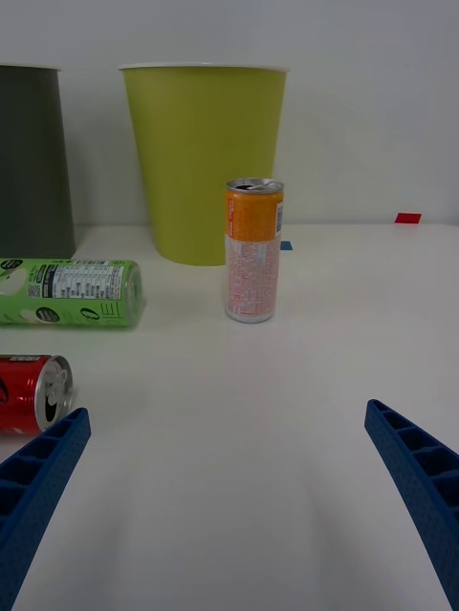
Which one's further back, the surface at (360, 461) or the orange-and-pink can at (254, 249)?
orange-and-pink can at (254, 249)
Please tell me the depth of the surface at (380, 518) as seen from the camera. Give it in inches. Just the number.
8.3
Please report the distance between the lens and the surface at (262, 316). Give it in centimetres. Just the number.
37.9
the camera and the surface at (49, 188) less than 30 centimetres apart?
no
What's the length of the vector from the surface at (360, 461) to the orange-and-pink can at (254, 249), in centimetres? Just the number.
19.0
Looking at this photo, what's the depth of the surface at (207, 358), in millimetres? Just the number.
334
